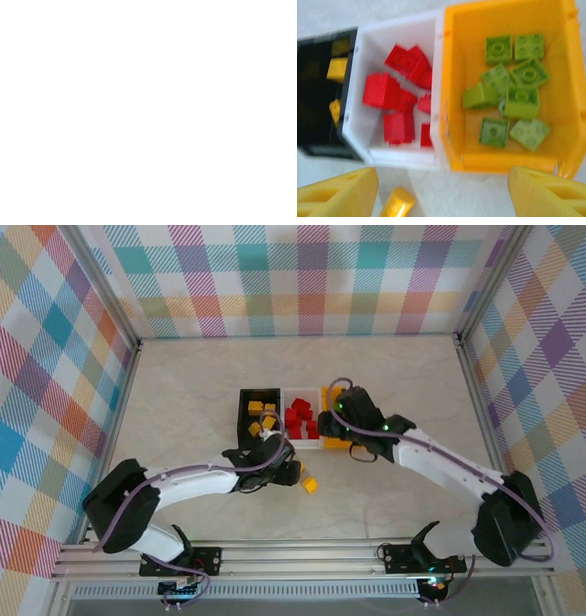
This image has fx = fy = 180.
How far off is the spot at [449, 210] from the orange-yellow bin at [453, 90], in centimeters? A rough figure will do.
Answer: ~16 cm
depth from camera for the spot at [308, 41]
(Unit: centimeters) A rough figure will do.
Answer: ~26 cm
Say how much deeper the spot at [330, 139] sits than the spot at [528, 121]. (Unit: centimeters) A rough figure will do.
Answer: ~11 cm
